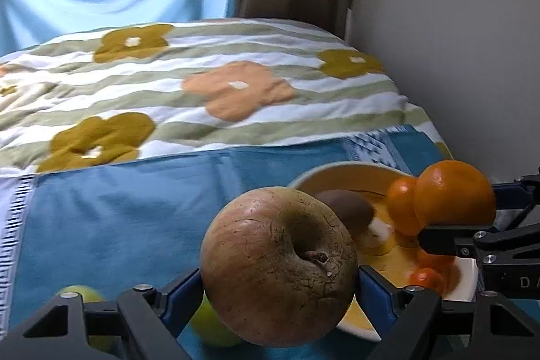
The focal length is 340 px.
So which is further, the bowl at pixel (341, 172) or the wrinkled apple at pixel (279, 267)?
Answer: The bowl.
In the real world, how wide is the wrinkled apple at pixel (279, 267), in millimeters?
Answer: 62 millimeters.
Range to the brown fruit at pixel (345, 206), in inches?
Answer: 12.3 inches.
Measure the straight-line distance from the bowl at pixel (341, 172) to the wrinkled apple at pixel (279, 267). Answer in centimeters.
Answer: 25.5 centimeters.
